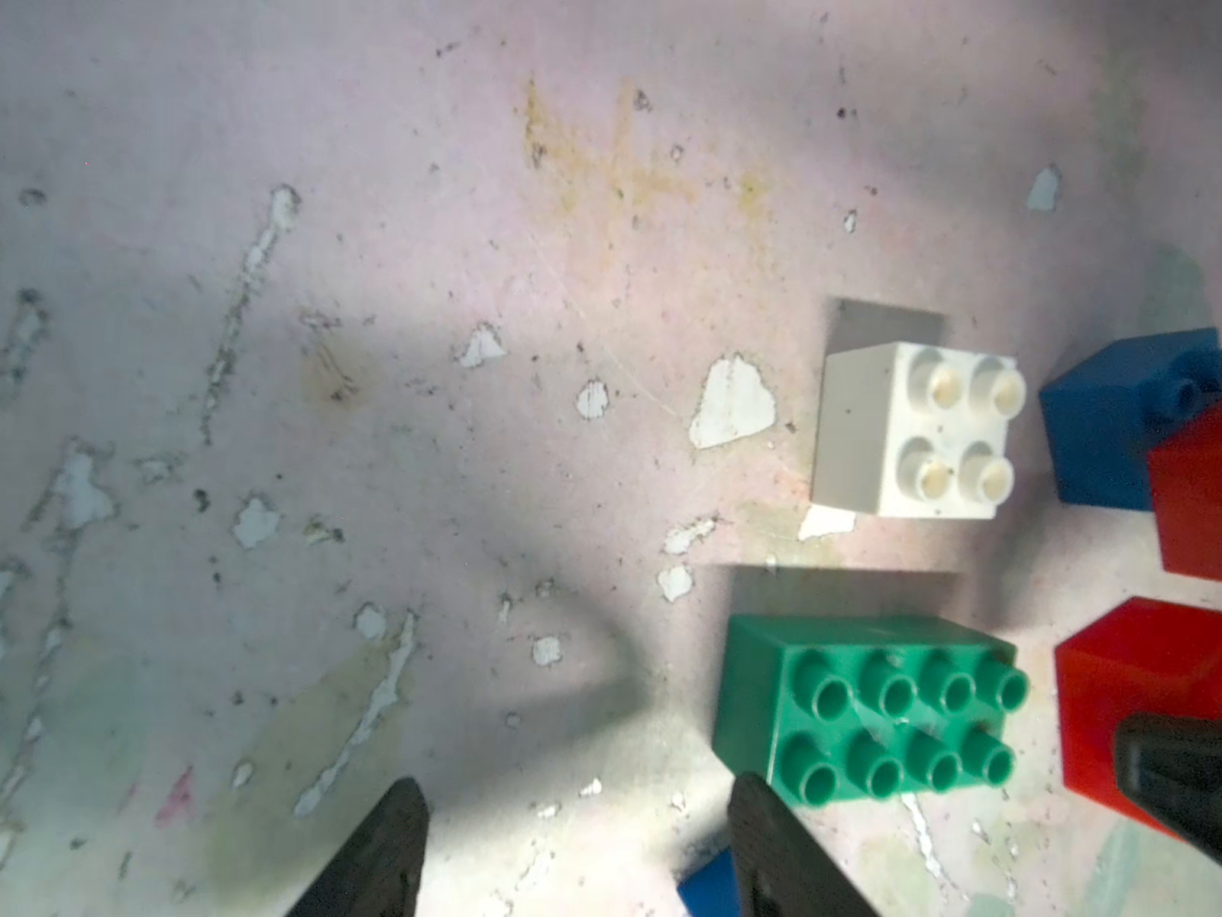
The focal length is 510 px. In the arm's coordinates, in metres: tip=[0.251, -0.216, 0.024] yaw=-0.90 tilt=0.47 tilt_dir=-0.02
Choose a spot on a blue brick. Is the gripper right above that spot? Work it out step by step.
Blue brick: pixel (1135, 393)
Spot straight below the gripper: (559, 744)
Gap right in the image: about 0.131 m
Gap up in the image: about 0.068 m
Image right, in the arm's axes = (cos(yaw), sin(yaw)) = (cos(-0.90), sin(-0.90)) = (0.622, -0.783)
Image up, in the arm's axes = (-sin(yaw), cos(yaw)) = (0.783, 0.622)
Move = gap right * image right + gap up * image up = 0.131 * (0.622, -0.783) + 0.068 * (0.783, 0.622) = (0.135, -0.060) m
Goal = tip + move = (0.251, -0.216) + (0.135, -0.060) = (0.386, -0.276) m
Length of the move = sqrt(0.135^2 + (-0.060)^2) = 0.148 m
Lined up (within 0.02 m)? 0.148 >= 0.02, so no
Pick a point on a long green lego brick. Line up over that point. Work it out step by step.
Long green lego brick: pixel (864, 708)
Spot straight below the gripper: (559, 744)
Gap right in the image: about 0.060 m
Gap up in the image: about 0.008 m
Image right, in the arm's axes = (cos(yaw), sin(yaw)) = (cos(-0.90), sin(-0.90)) = (0.622, -0.783)
Image up, in the arm's axes = (-sin(yaw), cos(yaw)) = (0.783, 0.622)
Move = gap right * image right + gap up * image up = 0.060 * (0.622, -0.783) + 0.008 * (0.783, 0.622) = (0.044, -0.042) m
Goal = tip + move = (0.251, -0.216) + (0.044, -0.042) = (0.295, -0.258) m
Length of the move = sqrt(0.044^2 + (-0.042)^2) = 0.061 m
Lined up to begin with (within 0.02 m)? 0.061 >= 0.02, so no
